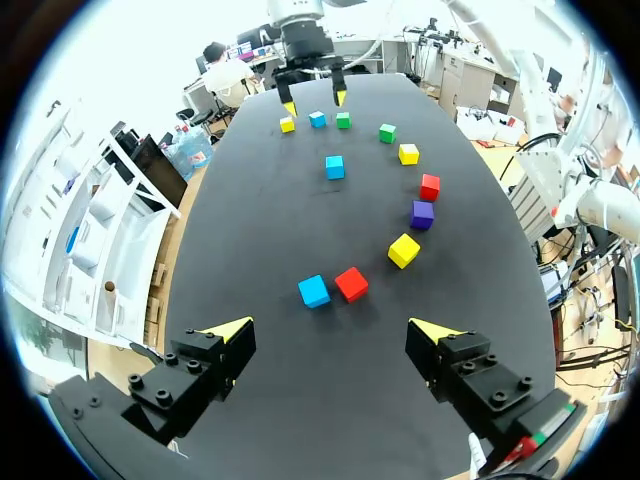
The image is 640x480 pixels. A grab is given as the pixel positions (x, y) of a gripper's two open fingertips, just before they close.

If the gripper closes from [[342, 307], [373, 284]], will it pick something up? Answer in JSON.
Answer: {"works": true}

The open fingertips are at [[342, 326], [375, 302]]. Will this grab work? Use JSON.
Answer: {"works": false, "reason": "misses"}

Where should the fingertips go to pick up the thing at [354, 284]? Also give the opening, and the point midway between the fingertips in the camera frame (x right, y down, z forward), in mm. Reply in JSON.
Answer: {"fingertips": [[330, 269], [371, 310]], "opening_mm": 79, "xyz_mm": [27, 58, 270]}

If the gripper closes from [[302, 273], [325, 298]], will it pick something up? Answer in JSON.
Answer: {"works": false, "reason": "finger_hits_object"}

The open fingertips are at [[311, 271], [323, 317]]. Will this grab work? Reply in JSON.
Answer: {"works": true}

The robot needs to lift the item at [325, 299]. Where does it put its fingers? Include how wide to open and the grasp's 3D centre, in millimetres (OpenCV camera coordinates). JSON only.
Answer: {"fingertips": [[308, 268], [325, 322]], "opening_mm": 80, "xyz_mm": [-18, 66, 273]}

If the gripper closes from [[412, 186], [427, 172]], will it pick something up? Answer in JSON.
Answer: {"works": false, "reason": "slips"}

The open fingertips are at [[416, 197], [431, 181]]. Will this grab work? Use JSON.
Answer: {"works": true}

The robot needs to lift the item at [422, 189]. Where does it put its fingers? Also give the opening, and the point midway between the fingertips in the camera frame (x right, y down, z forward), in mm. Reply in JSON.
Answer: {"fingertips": [[414, 187], [441, 194]], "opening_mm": 51, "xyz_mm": [170, -93, 327]}

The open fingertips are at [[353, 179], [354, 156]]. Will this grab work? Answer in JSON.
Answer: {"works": false, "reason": "misses"}

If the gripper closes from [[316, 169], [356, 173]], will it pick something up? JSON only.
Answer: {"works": true}

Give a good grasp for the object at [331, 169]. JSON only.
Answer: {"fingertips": [[322, 172], [349, 169]]}

